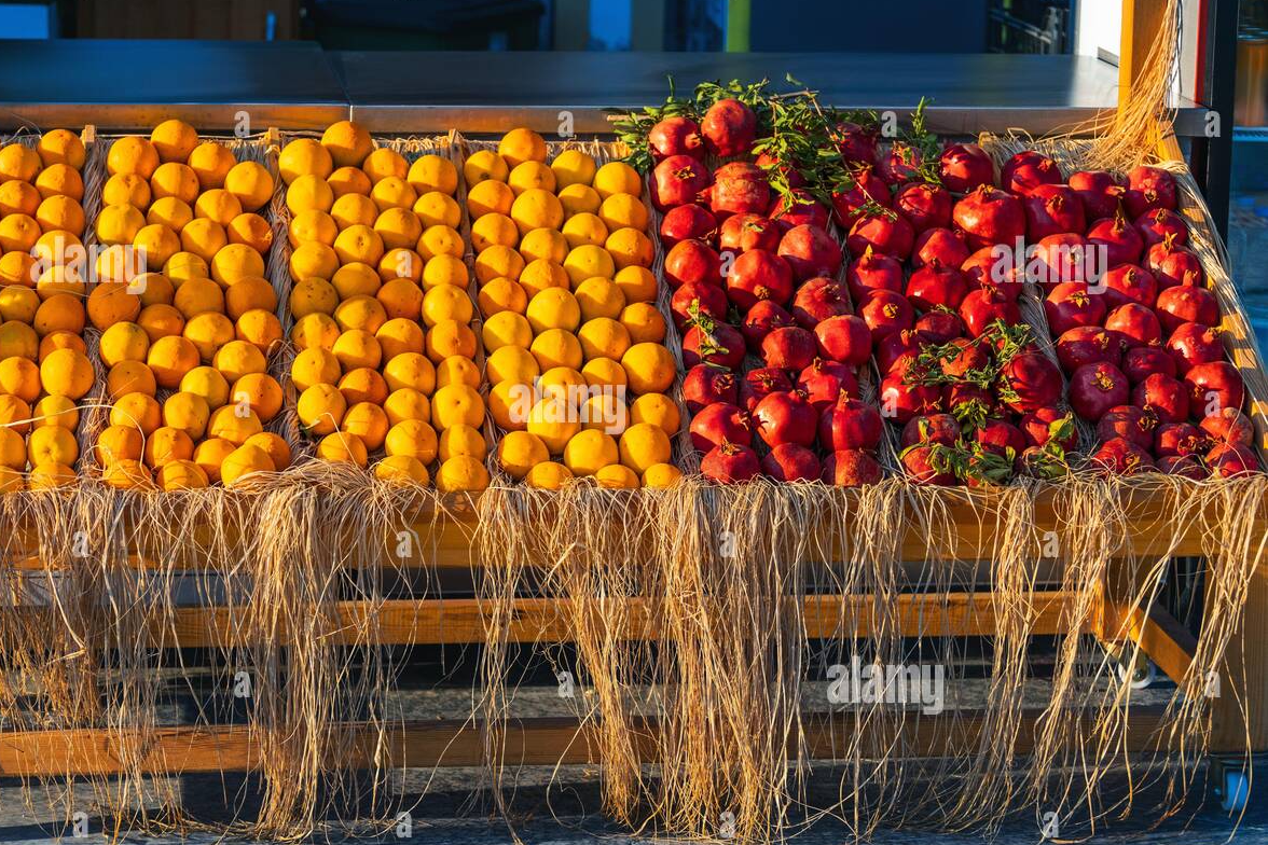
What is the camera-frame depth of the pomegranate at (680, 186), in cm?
374.6
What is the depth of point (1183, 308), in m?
3.60
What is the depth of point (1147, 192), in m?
3.83
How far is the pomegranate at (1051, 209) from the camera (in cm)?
374.0
